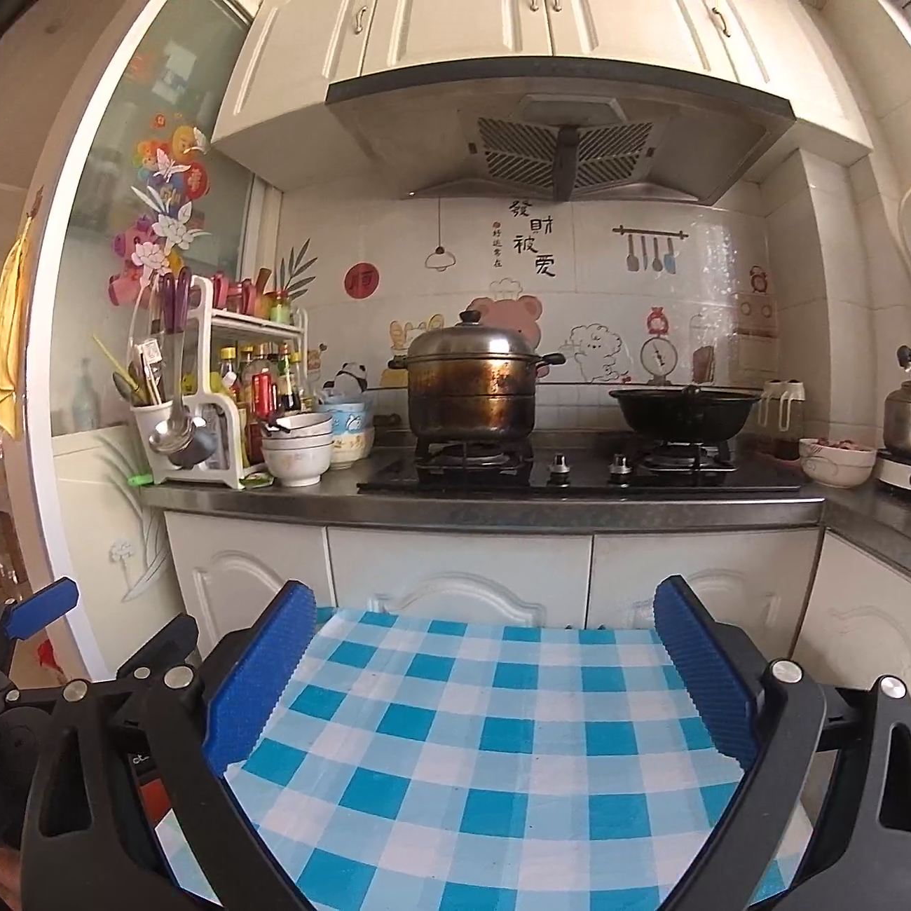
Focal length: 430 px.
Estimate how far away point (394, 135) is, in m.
0.71
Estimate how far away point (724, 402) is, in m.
0.67
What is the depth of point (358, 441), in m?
0.83
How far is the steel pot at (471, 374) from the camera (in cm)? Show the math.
True size: about 26.6 cm
Opposite edges: (406, 355), (534, 418)
Size in the image = sqrt((534 - 406)^2 + (418 - 355)^2) = 143 px
Depth = focal length * true size / size in the image = 430 * 26.6 / 143 = 80.0 cm
